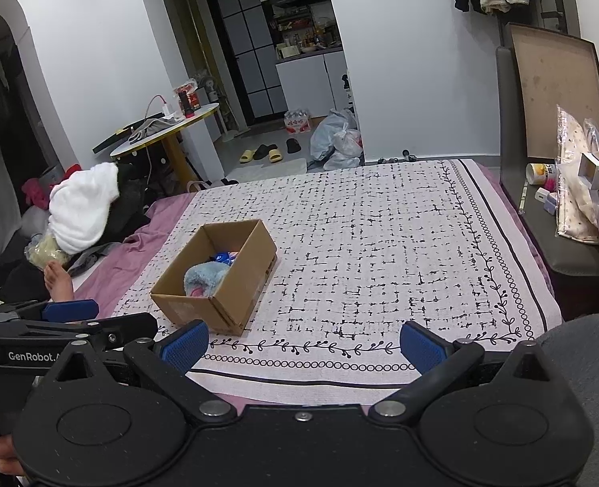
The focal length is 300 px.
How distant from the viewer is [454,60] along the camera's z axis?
125.0cm

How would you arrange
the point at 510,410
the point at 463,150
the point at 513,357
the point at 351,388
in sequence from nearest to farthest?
the point at 510,410 < the point at 513,357 < the point at 351,388 < the point at 463,150

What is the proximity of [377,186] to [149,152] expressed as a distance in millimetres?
1387

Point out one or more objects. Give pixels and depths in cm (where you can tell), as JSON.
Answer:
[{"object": "round table", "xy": [149, 138], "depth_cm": 102.7}, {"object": "blue packet", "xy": [223, 259]}, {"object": "patterned bed cover", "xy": [375, 247], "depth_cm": 57.3}, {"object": "open cardboard box", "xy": [199, 303], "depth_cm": 42.3}]

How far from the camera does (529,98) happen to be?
574mm

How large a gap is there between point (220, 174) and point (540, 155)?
212.7 cm

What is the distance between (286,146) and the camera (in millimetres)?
2563

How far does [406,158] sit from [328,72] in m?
1.47

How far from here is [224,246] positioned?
2.047 feet

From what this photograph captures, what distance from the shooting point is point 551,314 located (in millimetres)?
316

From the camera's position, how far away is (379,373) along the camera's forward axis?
0.37 meters

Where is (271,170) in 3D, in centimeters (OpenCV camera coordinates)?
(-20.5, -53.8, 216.8)

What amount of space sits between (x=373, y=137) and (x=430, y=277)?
1.42 metres

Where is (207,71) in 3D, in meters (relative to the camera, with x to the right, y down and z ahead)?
(-1.110, -2.069, 3.034)

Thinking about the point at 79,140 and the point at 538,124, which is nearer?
the point at 538,124

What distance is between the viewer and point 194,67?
2945 mm

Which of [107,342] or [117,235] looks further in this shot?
[117,235]

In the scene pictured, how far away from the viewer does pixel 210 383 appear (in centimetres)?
41.1
